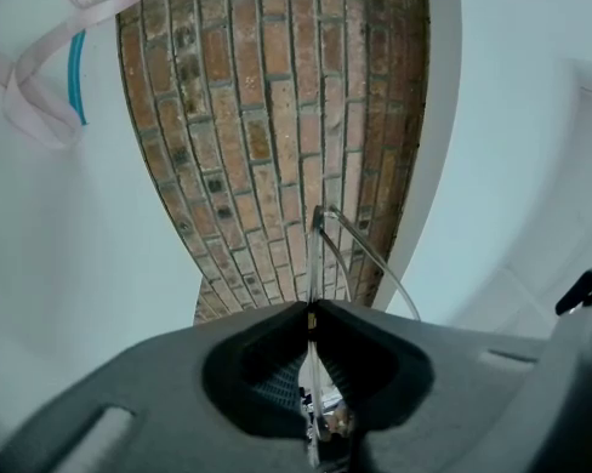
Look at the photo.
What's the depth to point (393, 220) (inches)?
24.8 inches
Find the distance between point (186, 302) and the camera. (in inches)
19.0 inches
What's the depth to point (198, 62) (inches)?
9.8 inches
